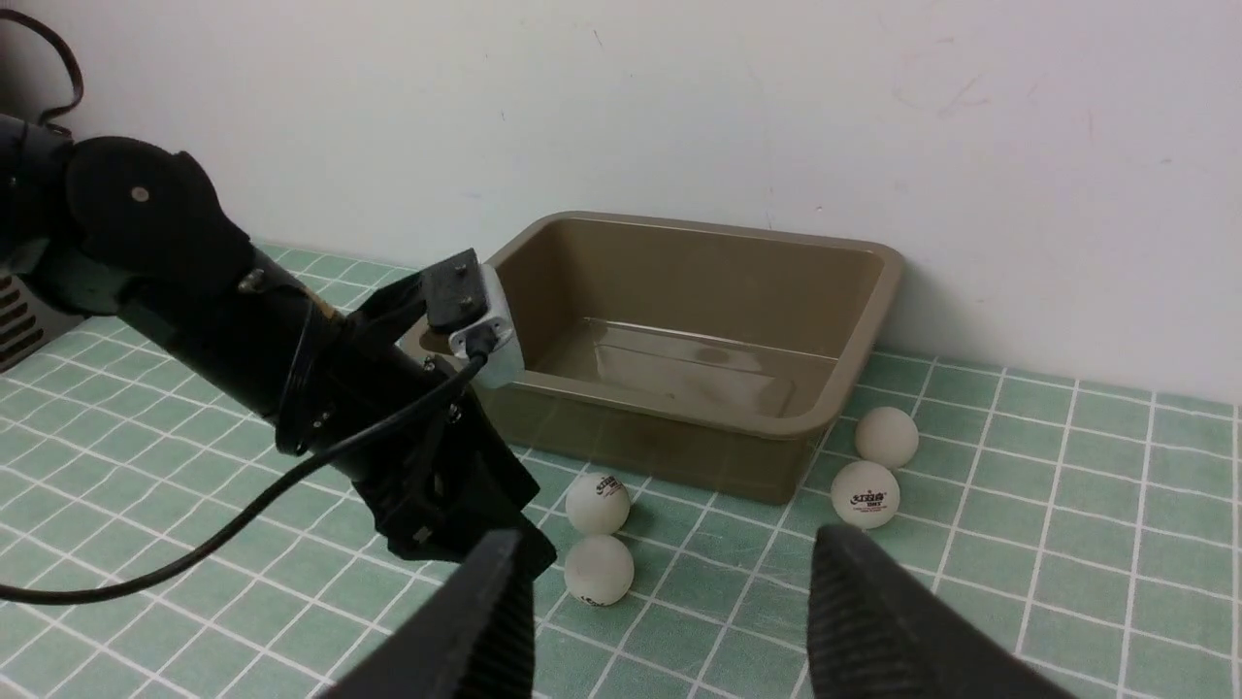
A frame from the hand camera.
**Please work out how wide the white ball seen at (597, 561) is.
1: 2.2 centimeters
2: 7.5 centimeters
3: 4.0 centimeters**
3

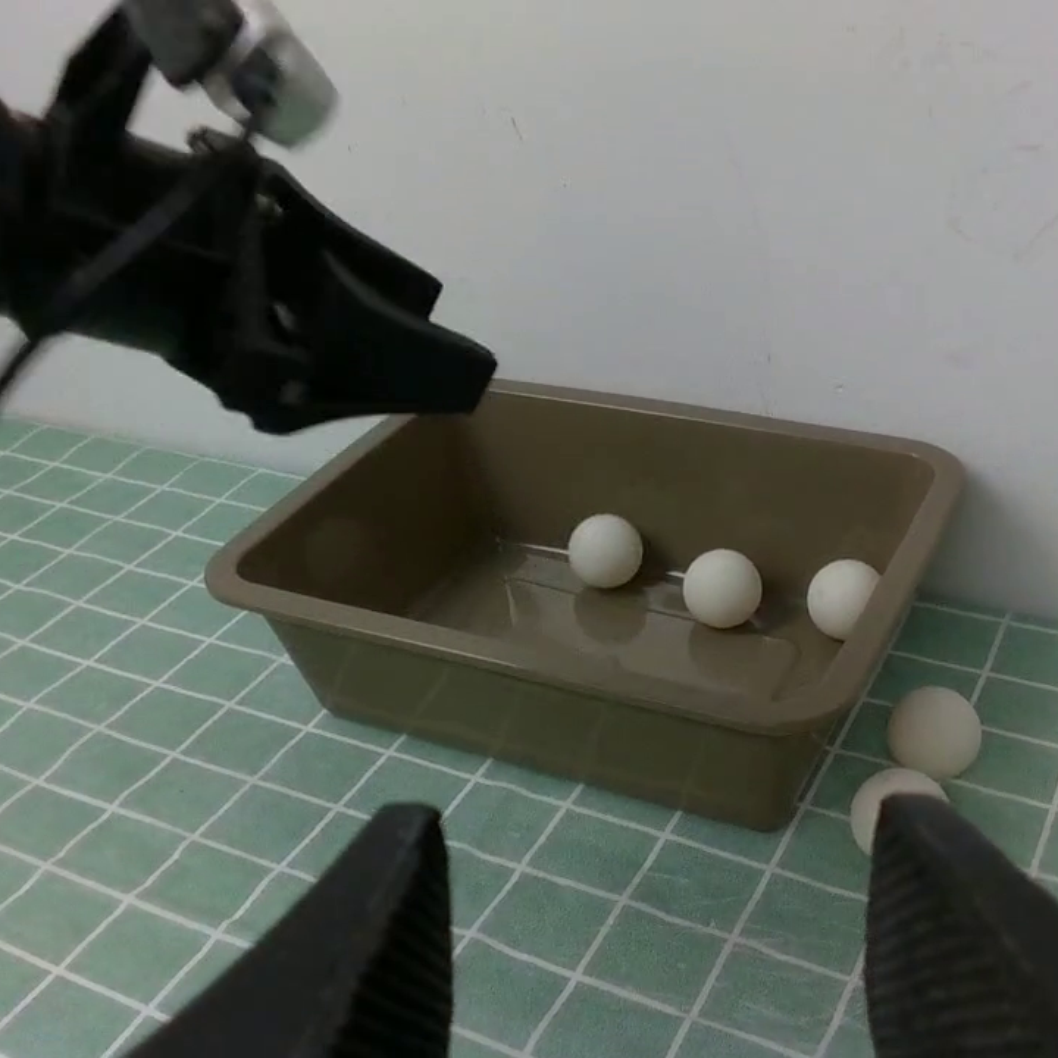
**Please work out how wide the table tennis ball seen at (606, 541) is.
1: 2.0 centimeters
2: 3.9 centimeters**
2

